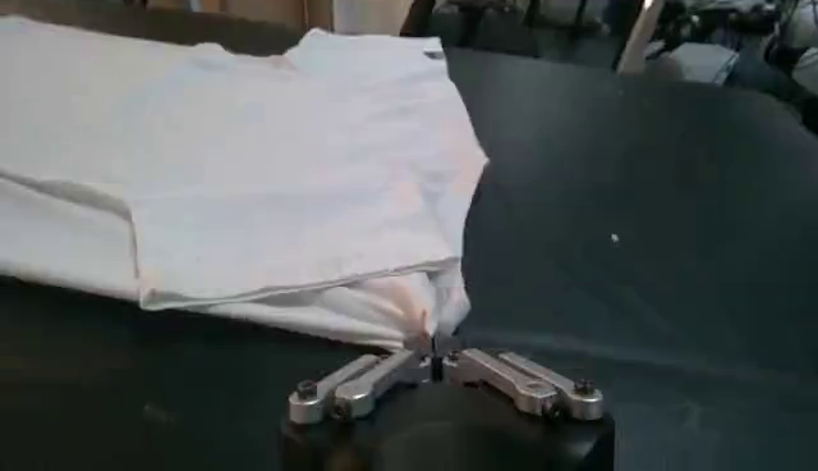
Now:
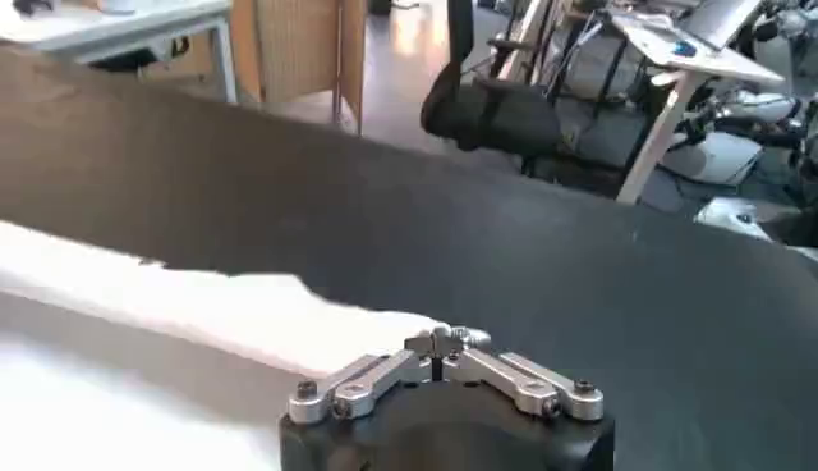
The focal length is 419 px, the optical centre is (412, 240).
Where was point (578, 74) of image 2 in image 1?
[551, 3]
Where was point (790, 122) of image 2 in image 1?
[765, 6]
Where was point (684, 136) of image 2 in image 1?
[661, 43]
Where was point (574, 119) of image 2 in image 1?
[553, 46]
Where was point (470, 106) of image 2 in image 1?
[447, 31]
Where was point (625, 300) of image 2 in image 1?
[617, 140]
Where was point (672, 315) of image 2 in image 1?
[661, 148]
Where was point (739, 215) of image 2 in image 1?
hidden
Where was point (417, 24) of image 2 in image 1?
out of view
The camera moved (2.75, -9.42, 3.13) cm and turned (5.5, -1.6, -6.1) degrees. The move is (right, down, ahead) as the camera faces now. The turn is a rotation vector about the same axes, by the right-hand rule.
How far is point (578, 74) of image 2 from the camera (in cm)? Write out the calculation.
In image 1: (551, 3)
Lens distortion: small
Without the rotation = (551, 3) rotated by (-5.5, 1.6, 6.1) degrees = (579, 67)
Shift in y = 67 − 74 = -7 px, too small to triangulate
Estimated depth ≈ 355.2 cm
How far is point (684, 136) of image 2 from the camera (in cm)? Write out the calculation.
In image 1: (661, 43)
Lens distortion: small
Without the rotation = (661, 43) rotated by (-5.5, 1.6, 6.1) degrees = (685, 114)
Shift in y = 114 − 136 = -22 px
Pixels from centre = 114 − 240 = -126 px
Depth = (focal length × move down − pixels from centre × move ahead) ÷ shift = (419 × (-9.42) − (-126) × 3.13) ÷ (-22) = (-3946.98 − (-394.38)) ÷ (-22) = -3552.6 ÷ (-22) = 161.5 cm
